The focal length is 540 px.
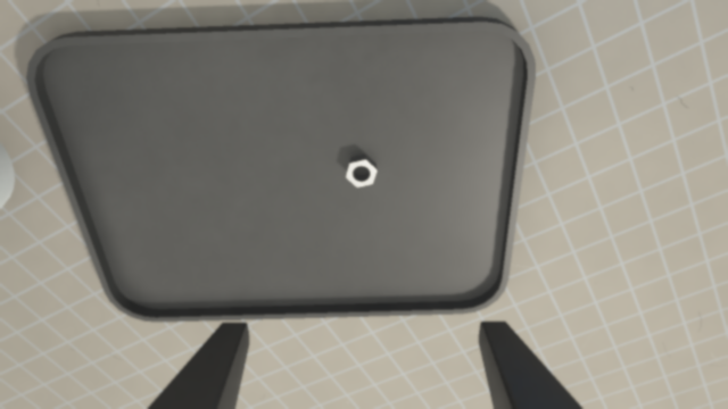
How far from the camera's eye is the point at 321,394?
34.4 centimetres

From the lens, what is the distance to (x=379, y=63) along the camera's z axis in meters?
0.229

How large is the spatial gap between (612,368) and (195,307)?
0.254 metres

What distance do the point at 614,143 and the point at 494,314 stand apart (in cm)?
11.6

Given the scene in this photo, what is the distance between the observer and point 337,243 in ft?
0.914

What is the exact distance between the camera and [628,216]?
0.897 feet

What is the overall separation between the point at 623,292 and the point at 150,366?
28.2 cm

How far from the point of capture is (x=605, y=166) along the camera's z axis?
258 mm

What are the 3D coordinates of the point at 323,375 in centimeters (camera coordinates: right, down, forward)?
(-2.5, 10.7, 33.5)

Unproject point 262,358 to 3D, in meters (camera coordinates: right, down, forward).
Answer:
(-0.062, 0.094, 0.327)

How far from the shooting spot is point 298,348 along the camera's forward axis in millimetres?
322

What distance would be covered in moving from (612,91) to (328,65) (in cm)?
12.6

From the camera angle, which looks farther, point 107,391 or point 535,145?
point 107,391

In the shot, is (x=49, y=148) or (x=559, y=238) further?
(x=559, y=238)

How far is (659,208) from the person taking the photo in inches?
10.66

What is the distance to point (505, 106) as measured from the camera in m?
0.239
